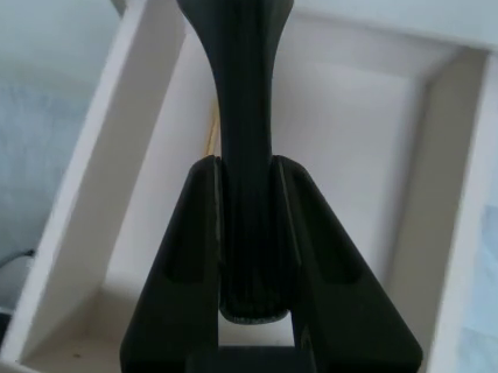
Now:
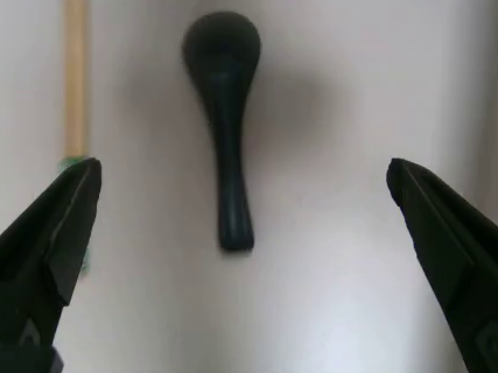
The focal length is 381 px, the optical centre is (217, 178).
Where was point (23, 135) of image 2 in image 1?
[178, 167]
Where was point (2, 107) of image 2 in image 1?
[171, 152]
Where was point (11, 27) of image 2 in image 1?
[184, 115]
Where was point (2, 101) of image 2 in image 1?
[172, 149]
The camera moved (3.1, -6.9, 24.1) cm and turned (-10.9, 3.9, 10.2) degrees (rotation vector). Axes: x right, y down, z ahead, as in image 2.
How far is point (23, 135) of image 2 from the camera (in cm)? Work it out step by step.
Match in image 1: (178, 167)
Lens distortion: small
Corrected for the turn = (178, 167) rotated by (10.9, -3.9, -10.2) degrees = (142, 103)
Disparity in x = 142 - 23 = 119 px
Pixels from centre = 142 - 217 = -75 px
Depth = (focal length * move right - pixels from centre * move ahead) / disparity = (381 * 3.1 - (-75) * 24.1) / 119 = (1181.1 - (-1807.5)) / 119 = 2988.6 / 119 = 25.1 cm
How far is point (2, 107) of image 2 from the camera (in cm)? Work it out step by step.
Match in image 1: (171, 152)
Lens distortion: small
Corrected for the turn = (171, 152) rotated by (10.9, -3.9, -10.2) degrees = (132, 88)
Disparity in x = 132 - 2 = 130 px
Pixels from centre = 132 - 217 = -85 px
Depth = (focal length * move right - pixels from centre * move ahead) / disparity = (381 * 3.1 - (-85) * 24.1) / 130 = (1181.1 - (-2048.5)) / 130 = 3229.6 / 130 = 24.8 cm
